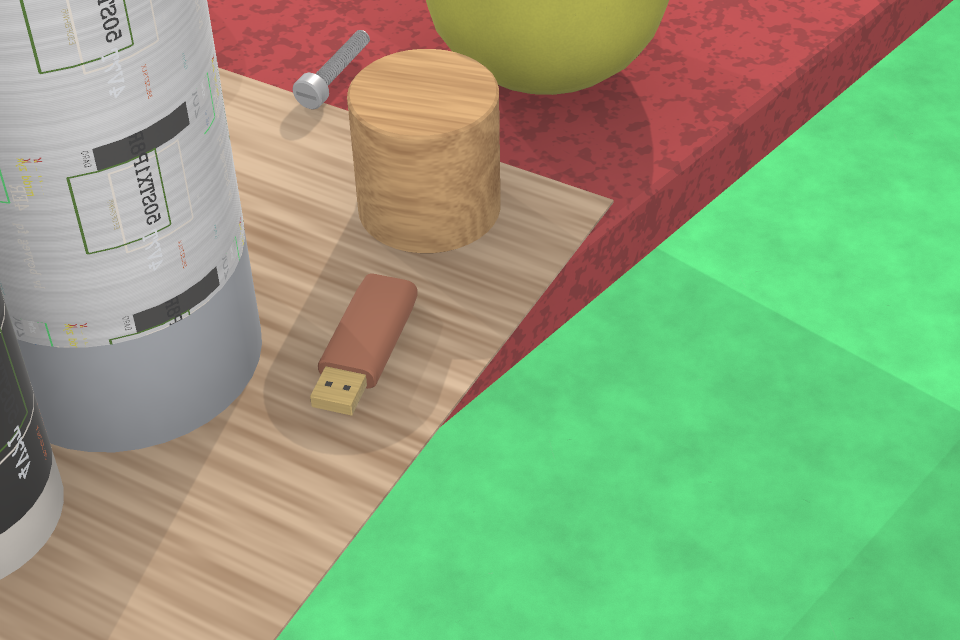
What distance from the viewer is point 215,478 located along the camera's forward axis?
0.413m

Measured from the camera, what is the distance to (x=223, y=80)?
54.1 centimetres

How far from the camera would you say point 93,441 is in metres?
0.417

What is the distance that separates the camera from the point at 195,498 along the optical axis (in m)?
0.408

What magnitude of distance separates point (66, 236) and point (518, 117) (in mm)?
198

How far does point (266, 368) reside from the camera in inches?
17.37

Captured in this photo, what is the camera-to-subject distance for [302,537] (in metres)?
0.398

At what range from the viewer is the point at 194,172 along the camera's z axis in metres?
0.378

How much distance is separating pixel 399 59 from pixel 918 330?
3.876 ft

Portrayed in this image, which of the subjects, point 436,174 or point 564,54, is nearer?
point 436,174

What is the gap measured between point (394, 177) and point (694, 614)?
0.933 metres

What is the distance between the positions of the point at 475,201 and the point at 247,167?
0.085m

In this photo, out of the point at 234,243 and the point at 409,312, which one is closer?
the point at 234,243

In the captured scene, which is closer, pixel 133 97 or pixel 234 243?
pixel 133 97

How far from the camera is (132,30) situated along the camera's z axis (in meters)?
0.340

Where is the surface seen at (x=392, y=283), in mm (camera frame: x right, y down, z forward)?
(-25, -11, 454)

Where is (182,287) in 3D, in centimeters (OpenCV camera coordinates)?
(-7.5, -0.8, 39.3)
